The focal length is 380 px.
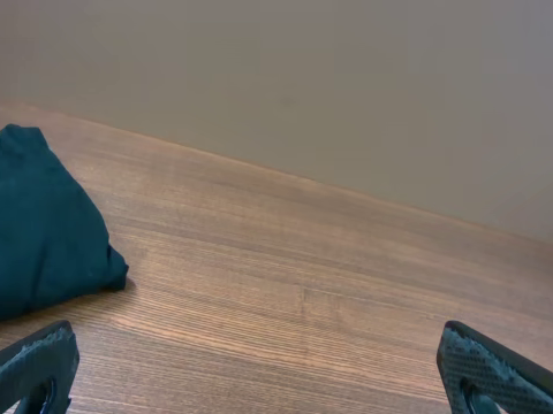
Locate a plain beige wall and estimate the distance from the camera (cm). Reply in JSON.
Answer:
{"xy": [354, 93], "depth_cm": 55.9}

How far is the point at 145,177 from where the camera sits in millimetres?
482

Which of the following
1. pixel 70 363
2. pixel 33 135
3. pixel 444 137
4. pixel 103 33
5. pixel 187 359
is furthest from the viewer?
pixel 444 137

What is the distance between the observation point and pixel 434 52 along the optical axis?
0.53 metres

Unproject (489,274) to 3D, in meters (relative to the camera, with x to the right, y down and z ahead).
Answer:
(0.295, 0.094, 0.528)

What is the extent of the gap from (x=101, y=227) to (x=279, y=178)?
1.084 feet

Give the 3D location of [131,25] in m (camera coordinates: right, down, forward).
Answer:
(-0.202, -0.253, 0.511)

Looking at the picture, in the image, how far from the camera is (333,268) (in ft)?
1.42

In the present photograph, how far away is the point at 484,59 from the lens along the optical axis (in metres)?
0.53

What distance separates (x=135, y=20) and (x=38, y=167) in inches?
10.93

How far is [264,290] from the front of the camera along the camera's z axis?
1.206ft

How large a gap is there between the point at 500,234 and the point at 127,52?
0.68 m

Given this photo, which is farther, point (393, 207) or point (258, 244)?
point (393, 207)

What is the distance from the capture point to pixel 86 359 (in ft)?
0.83

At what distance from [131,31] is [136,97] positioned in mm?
93

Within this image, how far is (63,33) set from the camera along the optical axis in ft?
1.70

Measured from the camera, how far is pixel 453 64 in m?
0.54

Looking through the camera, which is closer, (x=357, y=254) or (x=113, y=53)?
(x=357, y=254)
